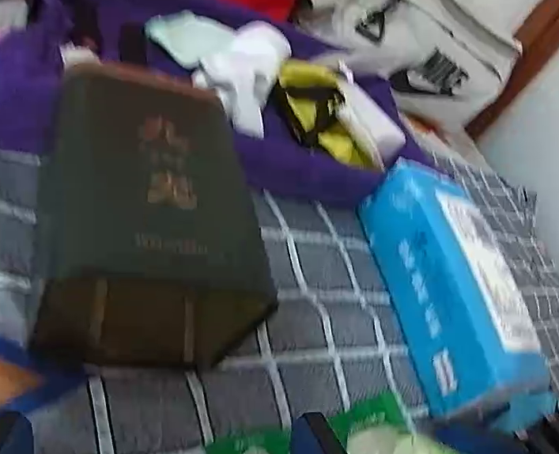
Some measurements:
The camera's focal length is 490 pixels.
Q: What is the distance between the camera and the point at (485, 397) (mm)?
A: 247
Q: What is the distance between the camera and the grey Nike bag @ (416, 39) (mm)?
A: 509
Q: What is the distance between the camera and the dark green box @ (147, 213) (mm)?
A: 155
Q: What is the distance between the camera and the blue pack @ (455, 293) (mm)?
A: 272
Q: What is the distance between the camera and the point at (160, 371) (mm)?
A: 189
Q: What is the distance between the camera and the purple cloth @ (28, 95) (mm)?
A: 201
